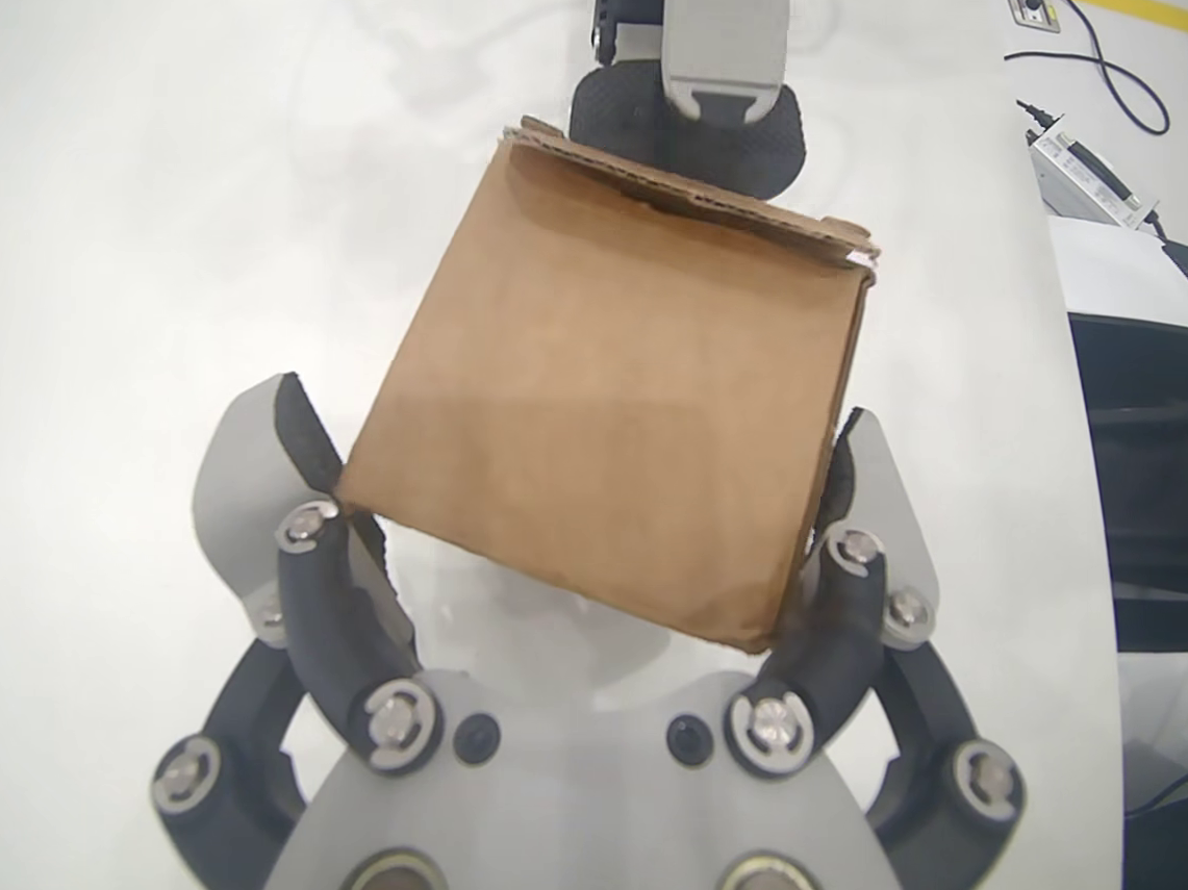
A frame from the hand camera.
(1) Grasp planning: width of the cardboard, in cm?
Solution: 8.4
(2) Tell me the distance from the viewpoint to the cardboard. [cm]
Solution: 9.4
